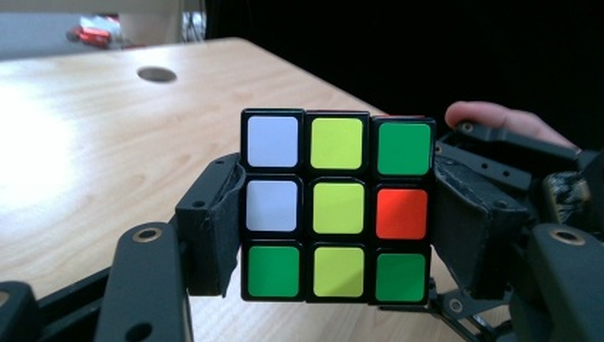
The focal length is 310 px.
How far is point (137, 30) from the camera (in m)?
1.84
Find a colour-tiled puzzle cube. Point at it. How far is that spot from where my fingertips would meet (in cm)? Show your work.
Where the fingertips would meet: at (328, 191), depth: about 11.4 cm
Colour-tiled puzzle cube: at (336, 164), depth: about 9.3 cm
Forward = object depth - fingertip depth = 9.3 - 11.4 = -2.1 cm
Right of the fingertips: about 0.1 cm
Down from the fingertips: about -0.9 cm
Total distance = sqrt(forward^2 + right^2 + down^2) = sqrt((-2.1)^2 + 0.1^2 + (-0.9)^2) = 2.3 cm
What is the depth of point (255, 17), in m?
1.29
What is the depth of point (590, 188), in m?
0.12
